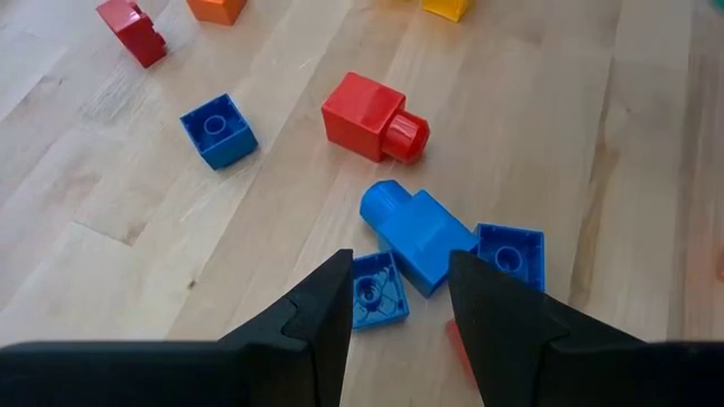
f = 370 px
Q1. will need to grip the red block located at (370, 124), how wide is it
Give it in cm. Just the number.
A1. 4.2

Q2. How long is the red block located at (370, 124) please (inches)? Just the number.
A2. 2.3

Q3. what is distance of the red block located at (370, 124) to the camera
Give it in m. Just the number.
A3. 0.198

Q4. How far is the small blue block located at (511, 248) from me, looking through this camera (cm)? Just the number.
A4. 17.6

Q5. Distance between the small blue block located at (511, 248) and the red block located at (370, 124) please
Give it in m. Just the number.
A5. 0.096

